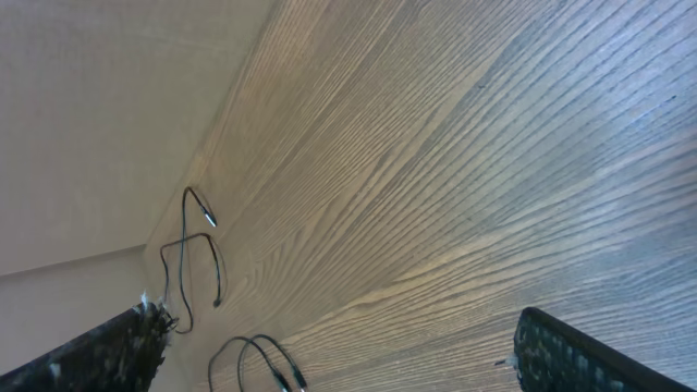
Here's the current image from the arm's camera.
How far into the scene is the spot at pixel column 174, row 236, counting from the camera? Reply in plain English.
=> Somewhere near 80.5 cm.
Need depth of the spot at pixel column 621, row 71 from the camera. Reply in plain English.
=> 24.1 cm or so.
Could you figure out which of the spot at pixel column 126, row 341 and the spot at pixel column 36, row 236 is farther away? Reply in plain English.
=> Probably the spot at pixel column 36, row 236.
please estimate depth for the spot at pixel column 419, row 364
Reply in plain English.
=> Its depth is about 39.3 cm.
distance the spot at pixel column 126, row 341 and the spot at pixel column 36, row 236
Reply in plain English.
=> roughly 81.1 cm
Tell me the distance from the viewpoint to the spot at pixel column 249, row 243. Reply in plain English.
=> The spot at pixel column 249, row 243 sits about 59.3 cm away.
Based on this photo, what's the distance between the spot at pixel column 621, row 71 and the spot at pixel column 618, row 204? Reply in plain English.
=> I get 9.3 cm.
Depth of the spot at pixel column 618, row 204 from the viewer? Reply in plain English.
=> 25.4 cm from the camera.
